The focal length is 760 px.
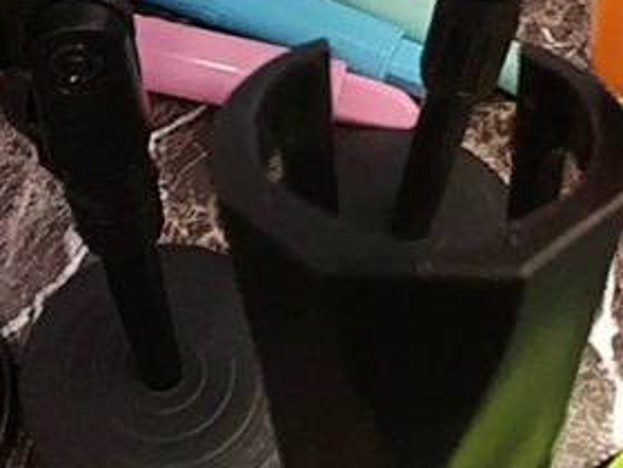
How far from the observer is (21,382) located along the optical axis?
10.53 inches

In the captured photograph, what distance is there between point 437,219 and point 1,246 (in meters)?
0.184

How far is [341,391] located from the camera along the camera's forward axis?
6.5cm

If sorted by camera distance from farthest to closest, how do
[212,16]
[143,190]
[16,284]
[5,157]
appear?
1. [212,16]
2. [5,157]
3. [16,284]
4. [143,190]

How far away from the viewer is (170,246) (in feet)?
0.982

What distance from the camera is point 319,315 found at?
6.1 centimetres

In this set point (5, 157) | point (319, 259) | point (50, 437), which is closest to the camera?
point (319, 259)

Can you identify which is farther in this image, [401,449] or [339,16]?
[339,16]

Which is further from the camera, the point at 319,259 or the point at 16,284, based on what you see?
the point at 16,284

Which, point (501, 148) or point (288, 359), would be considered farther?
point (501, 148)

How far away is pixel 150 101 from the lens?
354mm

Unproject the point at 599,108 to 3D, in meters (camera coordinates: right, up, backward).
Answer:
(0.028, 0.012, -0.070)

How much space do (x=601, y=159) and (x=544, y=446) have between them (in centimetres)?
3.4

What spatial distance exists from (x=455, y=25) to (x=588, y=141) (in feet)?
0.452

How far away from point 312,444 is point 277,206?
2.8cm

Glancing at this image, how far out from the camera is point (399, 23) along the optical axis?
1.164 ft

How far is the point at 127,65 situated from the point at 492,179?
21.7 cm

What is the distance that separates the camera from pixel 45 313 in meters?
0.281

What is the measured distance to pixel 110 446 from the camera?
25.5 centimetres

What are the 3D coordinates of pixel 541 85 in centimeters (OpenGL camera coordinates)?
(2.6, 1.6, -8.1)

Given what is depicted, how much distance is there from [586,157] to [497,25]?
138mm

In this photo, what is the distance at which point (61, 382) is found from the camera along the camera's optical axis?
0.874ft

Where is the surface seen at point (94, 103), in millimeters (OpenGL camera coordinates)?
(-41, 24, -138)
